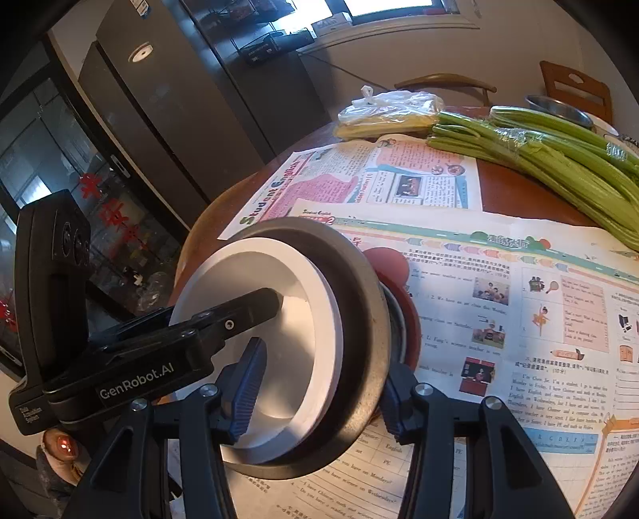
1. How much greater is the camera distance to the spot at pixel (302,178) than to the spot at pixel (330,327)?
My estimate is 30.9 centimeters.
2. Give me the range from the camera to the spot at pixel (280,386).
Depth: 12.9 centimeters.
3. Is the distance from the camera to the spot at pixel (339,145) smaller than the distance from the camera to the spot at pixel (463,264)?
No
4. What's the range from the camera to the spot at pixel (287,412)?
The camera is 12.0 centimeters from the spot at pixel (287,412).
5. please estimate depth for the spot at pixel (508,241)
It's about 18.5 centimeters away.
